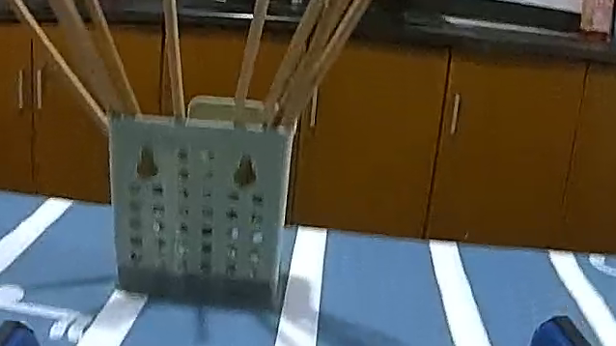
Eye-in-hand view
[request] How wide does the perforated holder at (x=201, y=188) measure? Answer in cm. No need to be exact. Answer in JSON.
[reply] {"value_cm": 13}
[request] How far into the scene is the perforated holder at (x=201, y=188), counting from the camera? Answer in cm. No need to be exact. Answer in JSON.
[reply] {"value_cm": 42}
